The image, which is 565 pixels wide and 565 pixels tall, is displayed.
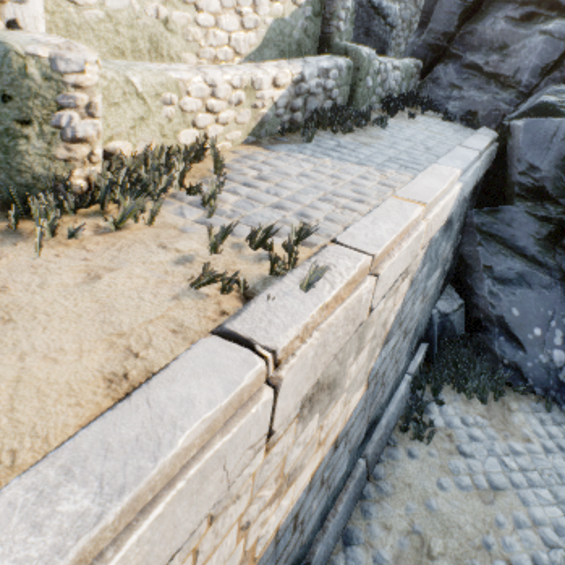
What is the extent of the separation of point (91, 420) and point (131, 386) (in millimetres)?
240

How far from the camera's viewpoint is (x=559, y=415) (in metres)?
7.61

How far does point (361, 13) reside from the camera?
9.58 meters

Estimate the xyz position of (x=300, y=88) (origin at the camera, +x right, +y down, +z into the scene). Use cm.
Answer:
(26, -274, 705)

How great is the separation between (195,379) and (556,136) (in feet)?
24.6

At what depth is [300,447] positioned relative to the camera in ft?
12.5

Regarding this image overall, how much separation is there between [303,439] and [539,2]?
9.45 metres

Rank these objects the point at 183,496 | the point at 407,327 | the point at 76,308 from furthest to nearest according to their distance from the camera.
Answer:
the point at 407,327
the point at 76,308
the point at 183,496

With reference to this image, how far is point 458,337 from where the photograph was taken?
344 inches

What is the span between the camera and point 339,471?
17.8ft

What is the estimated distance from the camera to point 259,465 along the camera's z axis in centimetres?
316

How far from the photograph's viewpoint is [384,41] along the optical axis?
404 inches

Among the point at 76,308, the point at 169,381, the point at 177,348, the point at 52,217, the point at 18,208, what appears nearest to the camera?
the point at 169,381

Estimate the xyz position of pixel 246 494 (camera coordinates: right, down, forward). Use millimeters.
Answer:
(-161, 1146, 3143)

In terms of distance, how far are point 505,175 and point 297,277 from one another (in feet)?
22.1

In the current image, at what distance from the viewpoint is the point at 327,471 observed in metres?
4.93

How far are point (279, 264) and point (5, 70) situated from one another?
217 centimetres

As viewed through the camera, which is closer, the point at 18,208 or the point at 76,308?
the point at 76,308

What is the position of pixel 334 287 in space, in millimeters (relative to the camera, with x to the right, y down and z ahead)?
(351, 20, 3377)

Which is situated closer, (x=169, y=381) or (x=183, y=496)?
(x=183, y=496)

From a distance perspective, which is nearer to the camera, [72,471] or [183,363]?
[72,471]

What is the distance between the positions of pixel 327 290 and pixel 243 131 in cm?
359

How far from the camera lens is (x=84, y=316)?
10.2 feet
